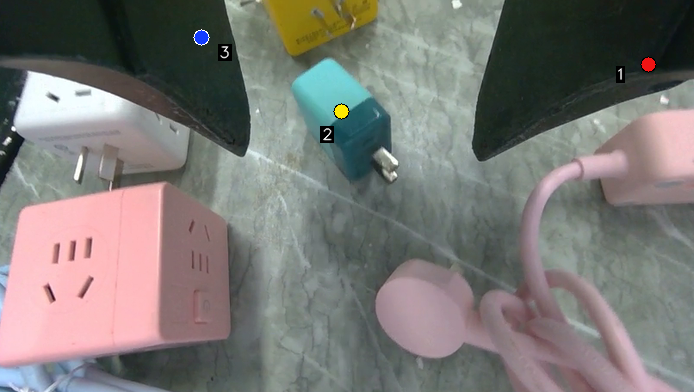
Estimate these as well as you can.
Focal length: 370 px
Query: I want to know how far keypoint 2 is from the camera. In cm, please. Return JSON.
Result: {"value_cm": 15.9}
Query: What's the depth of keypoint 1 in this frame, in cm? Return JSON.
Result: {"value_cm": 6.2}
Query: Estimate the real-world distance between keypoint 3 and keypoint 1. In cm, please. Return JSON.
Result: {"value_cm": 9.9}
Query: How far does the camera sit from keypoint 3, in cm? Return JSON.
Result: {"value_cm": 9.8}
